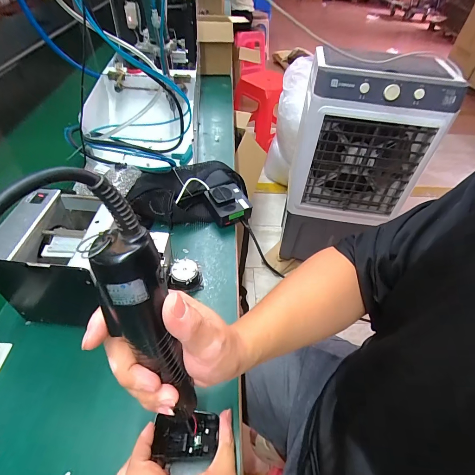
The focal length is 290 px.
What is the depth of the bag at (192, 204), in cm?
61.4
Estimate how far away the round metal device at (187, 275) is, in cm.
47.1
